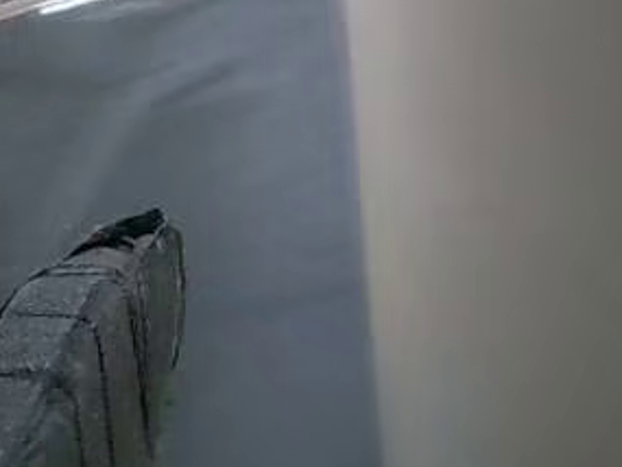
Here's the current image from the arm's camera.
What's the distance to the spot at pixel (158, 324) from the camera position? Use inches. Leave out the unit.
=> 3.7
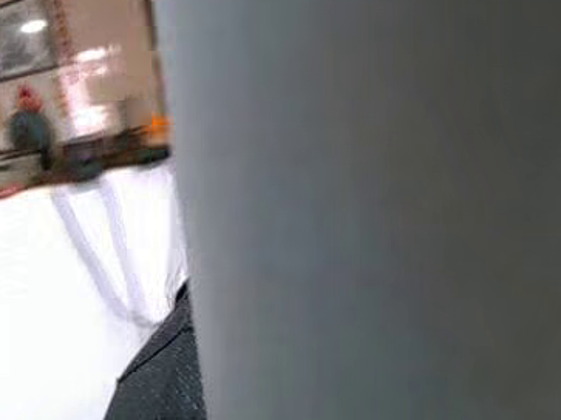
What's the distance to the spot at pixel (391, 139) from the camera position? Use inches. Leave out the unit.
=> 1.8
